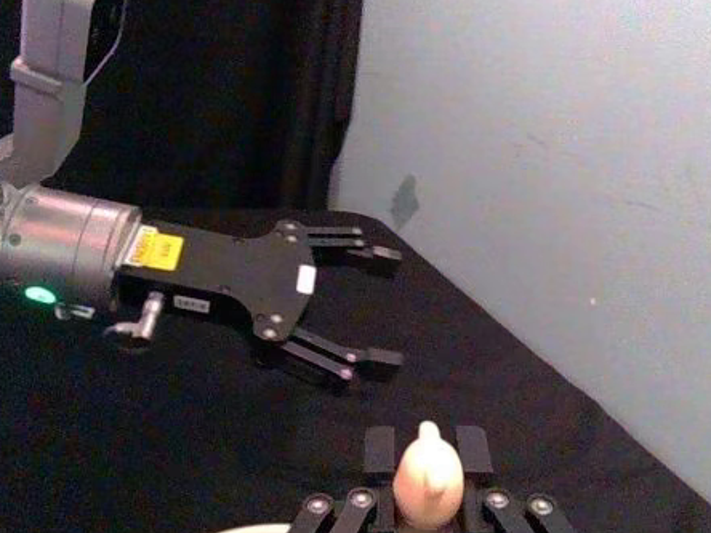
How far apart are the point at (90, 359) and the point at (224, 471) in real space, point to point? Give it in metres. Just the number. 0.151
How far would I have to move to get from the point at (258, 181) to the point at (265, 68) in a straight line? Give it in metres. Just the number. 0.174
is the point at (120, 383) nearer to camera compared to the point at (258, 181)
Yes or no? Yes
